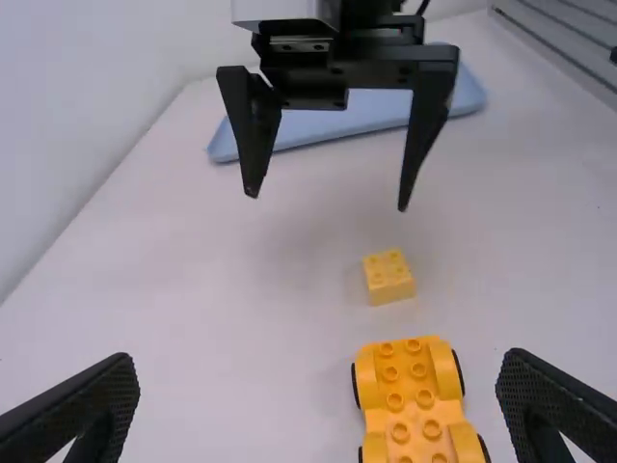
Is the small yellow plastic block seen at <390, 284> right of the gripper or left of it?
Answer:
Right.
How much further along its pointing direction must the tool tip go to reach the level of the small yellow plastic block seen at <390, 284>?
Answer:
16.0 cm.
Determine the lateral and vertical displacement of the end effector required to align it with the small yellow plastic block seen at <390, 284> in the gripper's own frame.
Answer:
Right: 5.3 cm / down: 7.9 cm.
